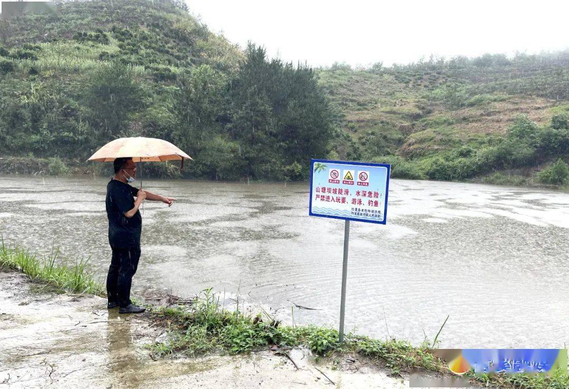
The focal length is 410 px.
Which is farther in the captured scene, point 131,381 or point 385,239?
point 385,239

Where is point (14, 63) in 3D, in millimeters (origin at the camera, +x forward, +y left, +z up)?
(31656, 20798, 10085)

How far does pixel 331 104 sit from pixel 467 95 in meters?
17.4

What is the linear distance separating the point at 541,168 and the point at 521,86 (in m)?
23.6

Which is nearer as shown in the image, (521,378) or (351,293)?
(521,378)

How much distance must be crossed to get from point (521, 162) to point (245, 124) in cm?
2115

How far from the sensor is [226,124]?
28984 mm

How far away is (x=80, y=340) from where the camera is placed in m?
3.72

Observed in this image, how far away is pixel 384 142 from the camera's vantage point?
44.2 m

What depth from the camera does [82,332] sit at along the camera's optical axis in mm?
3902

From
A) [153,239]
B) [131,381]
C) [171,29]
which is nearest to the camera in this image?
[131,381]

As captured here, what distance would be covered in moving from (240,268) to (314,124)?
2205cm

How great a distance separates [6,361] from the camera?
3.32 m

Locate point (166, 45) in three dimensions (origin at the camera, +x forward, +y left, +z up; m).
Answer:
(45.06, 12.91, 16.32)

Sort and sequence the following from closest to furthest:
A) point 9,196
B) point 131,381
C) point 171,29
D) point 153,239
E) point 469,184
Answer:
point 131,381
point 153,239
point 9,196
point 469,184
point 171,29

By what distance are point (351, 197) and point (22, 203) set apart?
14.0 m

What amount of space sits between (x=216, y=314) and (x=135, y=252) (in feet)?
3.69

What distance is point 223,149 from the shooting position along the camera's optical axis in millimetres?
26844

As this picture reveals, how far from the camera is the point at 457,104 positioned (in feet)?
161

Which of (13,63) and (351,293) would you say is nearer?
(351,293)

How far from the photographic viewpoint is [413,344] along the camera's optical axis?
4.51 metres

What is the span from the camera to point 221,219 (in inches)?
495

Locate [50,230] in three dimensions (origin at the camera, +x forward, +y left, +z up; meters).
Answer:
(9.79, 5.57, -0.86)
